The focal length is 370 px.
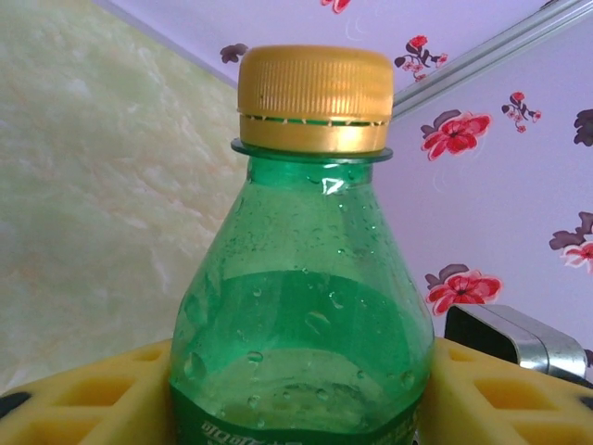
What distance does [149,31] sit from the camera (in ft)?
1.404

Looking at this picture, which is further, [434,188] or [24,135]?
[434,188]

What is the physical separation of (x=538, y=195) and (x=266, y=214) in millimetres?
622

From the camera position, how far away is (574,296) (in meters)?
0.515

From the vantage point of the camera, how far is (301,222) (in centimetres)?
6.7

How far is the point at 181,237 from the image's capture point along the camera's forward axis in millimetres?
346

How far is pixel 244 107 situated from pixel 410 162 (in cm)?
66.3

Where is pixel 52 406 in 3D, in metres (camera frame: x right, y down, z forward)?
(-0.041, 0.031, 0.060)

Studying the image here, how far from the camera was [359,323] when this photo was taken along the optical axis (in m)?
0.066

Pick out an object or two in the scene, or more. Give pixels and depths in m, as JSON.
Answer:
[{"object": "yellow cap", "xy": [315, 97], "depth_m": 0.062}]

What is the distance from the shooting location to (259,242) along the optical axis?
0.068 m

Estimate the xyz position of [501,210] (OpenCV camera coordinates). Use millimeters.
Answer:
(332, -18, 585)

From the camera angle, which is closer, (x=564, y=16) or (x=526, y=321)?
(x=526, y=321)

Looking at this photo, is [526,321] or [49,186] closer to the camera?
[526,321]

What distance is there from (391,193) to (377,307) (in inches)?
25.89

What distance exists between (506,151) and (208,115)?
0.476 metres

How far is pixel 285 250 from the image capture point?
0.067 meters

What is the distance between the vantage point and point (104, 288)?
0.269m
